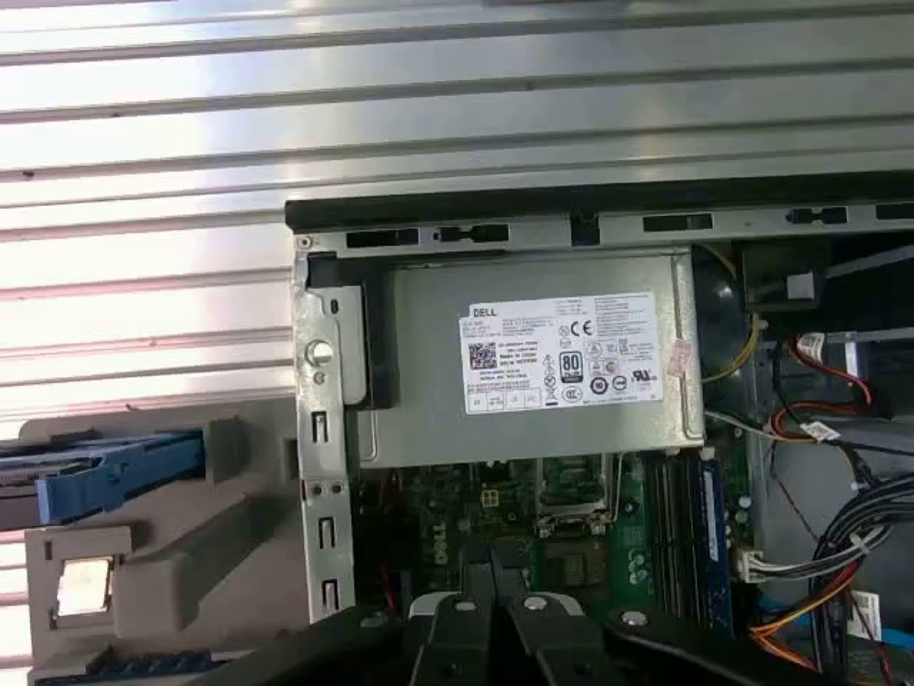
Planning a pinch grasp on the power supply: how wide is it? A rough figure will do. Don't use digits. three inches
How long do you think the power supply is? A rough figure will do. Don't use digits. five inches
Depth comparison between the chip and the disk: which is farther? the chip
